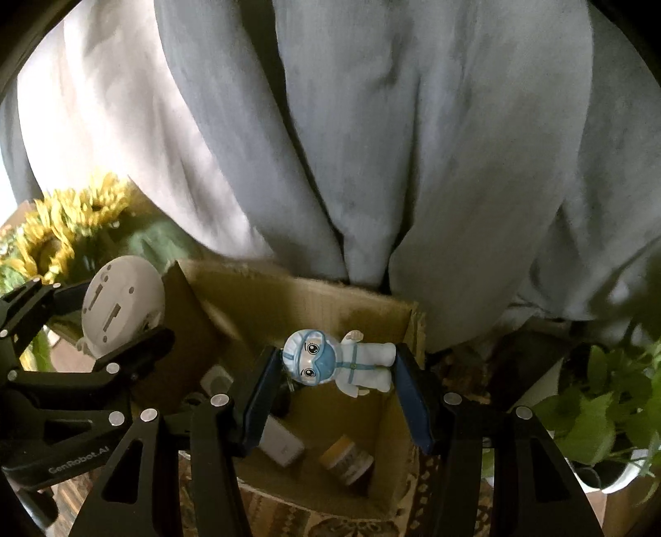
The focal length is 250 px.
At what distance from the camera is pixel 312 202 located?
17.9cm

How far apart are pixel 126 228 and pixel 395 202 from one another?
27.9cm

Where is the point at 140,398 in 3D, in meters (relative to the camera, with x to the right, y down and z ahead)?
(-0.185, 0.110, 0.171)

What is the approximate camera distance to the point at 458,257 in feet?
0.46

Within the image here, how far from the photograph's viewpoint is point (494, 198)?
9.8 cm

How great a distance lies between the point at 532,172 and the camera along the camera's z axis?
0.08m

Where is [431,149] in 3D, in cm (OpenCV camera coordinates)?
(6.2, -8.6, 13.9)

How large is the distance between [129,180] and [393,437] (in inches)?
13.51

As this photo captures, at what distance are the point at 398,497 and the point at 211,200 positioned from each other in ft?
1.05

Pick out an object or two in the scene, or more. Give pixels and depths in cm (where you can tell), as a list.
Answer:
- box [313, 301]: 20.1 cm
- yellow lid [347, 459]: 18.5 cm
- green potted plant [603, 417]

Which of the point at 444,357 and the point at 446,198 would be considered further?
the point at 444,357

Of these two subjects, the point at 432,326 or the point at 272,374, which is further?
the point at 432,326

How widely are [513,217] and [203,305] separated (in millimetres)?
289

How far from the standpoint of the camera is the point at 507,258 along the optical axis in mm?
128

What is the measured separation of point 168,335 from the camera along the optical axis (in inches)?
4.77

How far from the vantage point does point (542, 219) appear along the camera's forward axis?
3.98 inches

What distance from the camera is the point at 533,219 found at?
0.10 m

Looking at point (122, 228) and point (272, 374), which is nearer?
point (272, 374)
